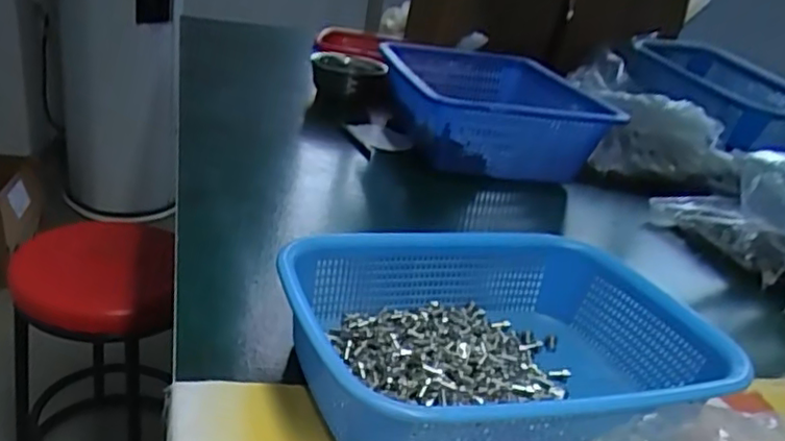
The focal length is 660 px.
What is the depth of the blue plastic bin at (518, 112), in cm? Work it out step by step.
Opposite edges: (390, 90), (628, 118)
Physical size ≈ 33.9 cm
Size in pixels = √((628 − 390)² + (118 − 90)²) = 240 px
Depth = focal length × physical size / size in pixels = 660 × 33.9 / 240 = 93.2 cm
